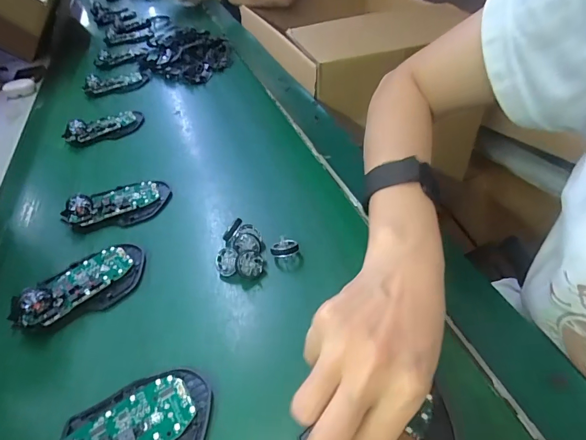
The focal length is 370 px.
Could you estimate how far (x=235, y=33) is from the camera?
0.94 meters

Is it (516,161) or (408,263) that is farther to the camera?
(516,161)

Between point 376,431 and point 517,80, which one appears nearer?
point 376,431

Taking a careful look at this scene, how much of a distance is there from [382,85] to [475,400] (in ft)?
0.98

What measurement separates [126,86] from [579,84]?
0.74 metres

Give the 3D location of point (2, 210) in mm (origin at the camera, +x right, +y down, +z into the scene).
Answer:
(-371, -12, 473)

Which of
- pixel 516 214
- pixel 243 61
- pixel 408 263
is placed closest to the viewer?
pixel 408 263

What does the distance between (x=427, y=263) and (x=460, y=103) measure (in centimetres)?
18.8

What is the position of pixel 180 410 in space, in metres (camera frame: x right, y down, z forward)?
(-0.078, 0.131, 0.256)

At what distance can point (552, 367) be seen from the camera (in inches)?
10.57

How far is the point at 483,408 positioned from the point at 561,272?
0.15 m

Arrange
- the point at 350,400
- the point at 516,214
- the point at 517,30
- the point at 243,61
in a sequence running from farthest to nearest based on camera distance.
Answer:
1. the point at 516,214
2. the point at 243,61
3. the point at 517,30
4. the point at 350,400

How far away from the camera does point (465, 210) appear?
1032mm

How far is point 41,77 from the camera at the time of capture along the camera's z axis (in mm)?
833

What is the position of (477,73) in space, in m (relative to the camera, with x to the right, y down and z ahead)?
(0.160, -0.128, 0.322)

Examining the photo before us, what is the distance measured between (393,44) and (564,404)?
2.939 feet

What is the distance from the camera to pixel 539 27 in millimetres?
239

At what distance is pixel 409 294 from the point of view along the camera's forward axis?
0.21 m

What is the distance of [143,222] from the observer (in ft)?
1.41

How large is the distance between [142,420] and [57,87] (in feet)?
2.74

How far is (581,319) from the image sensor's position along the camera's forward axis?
0.759 ft

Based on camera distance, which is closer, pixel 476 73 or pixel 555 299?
pixel 555 299

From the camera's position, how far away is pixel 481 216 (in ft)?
3.40
